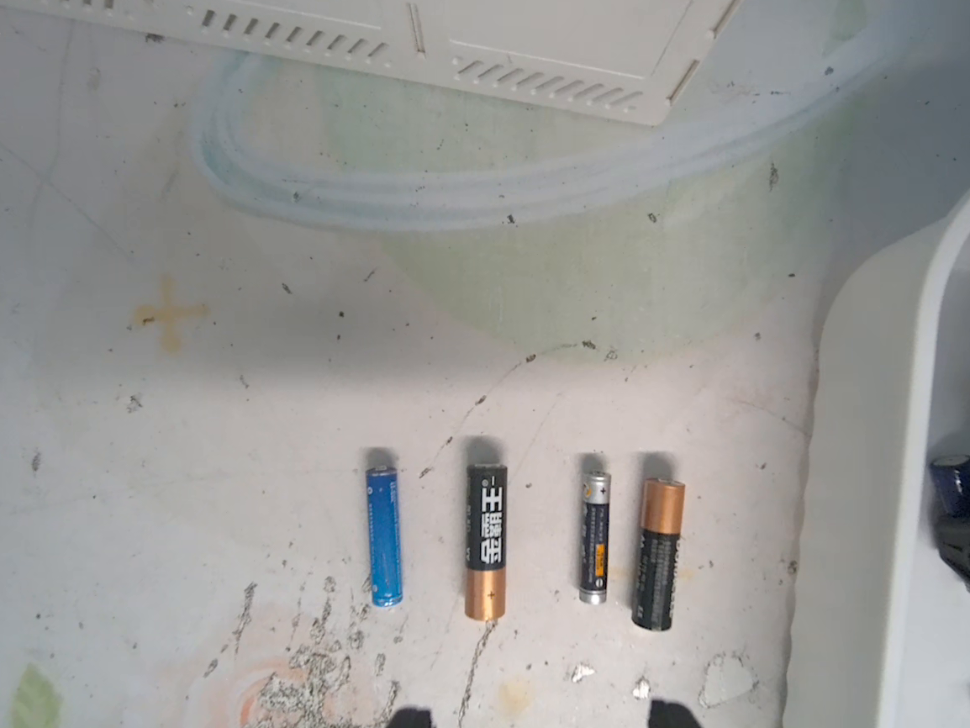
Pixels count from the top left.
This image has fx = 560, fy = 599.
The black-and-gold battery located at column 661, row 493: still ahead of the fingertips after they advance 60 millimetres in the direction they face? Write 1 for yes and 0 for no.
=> 1
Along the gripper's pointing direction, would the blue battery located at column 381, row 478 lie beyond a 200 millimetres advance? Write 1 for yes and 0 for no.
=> 0
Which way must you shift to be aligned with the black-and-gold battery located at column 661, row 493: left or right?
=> right
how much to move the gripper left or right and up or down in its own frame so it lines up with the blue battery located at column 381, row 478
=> left by 54 millimetres and down by 23 millimetres
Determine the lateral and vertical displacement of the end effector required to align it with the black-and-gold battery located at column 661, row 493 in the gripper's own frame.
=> right by 42 millimetres and down by 30 millimetres
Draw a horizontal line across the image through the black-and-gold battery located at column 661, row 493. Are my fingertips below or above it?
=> below
